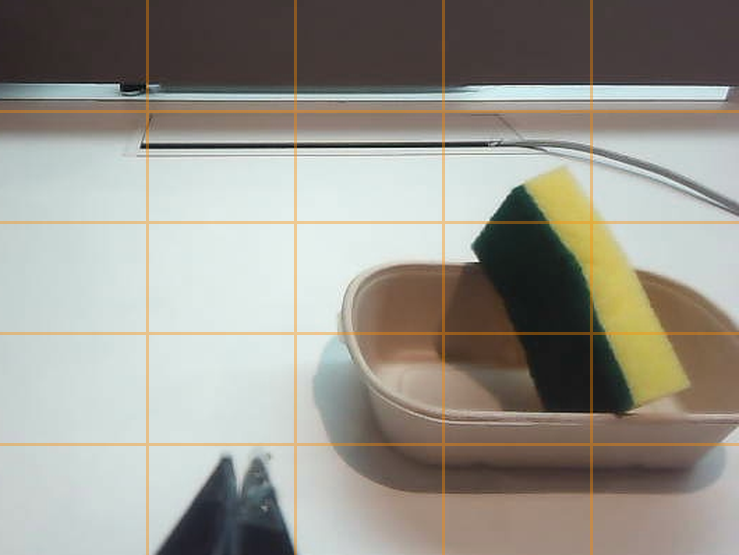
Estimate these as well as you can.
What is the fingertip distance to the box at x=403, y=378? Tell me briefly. My estimate: 24.6 cm.
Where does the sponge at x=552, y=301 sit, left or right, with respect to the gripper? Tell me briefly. Right, that's it.
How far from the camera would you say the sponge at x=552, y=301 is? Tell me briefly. 27.9 cm or so.
